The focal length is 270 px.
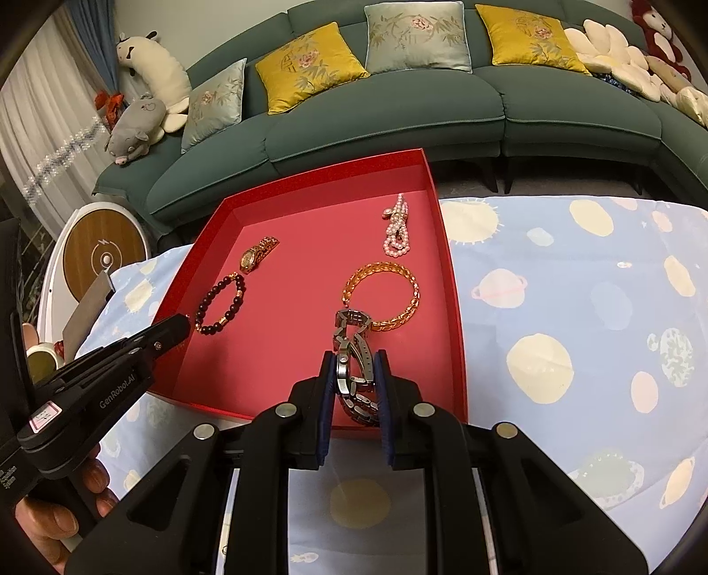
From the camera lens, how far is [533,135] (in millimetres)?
541

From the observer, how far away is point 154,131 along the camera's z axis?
898 mm

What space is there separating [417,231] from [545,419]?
18.0cm

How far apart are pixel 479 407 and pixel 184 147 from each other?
1510 mm

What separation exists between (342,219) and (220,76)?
1300 millimetres

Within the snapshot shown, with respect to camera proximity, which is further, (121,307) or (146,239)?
(146,239)

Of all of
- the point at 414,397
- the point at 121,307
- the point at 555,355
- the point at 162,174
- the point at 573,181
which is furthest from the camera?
the point at 162,174

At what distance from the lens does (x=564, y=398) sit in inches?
4.51

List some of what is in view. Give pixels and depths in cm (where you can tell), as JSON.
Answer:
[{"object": "gold watch", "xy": [255, 254], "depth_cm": 26.3}, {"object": "silver metal watch", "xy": [354, 350], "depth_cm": 13.0}, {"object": "dark bead bracelet", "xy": [221, 305]}, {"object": "pink pearl bracelet", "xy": [398, 230]}, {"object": "orange-gold bangle", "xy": [385, 297]}, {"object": "red tray", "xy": [452, 266]}]

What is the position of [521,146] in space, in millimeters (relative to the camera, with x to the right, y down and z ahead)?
(486, -411, 608)

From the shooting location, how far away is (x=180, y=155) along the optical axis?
42.04 inches

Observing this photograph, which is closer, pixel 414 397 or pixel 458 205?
pixel 414 397

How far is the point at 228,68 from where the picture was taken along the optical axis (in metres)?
0.892

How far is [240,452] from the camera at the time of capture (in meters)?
0.064

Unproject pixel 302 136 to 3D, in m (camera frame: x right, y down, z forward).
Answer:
(-0.148, -0.432, 0.686)

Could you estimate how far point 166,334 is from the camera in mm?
140

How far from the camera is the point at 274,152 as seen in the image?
2.391ft

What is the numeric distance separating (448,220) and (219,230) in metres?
0.248
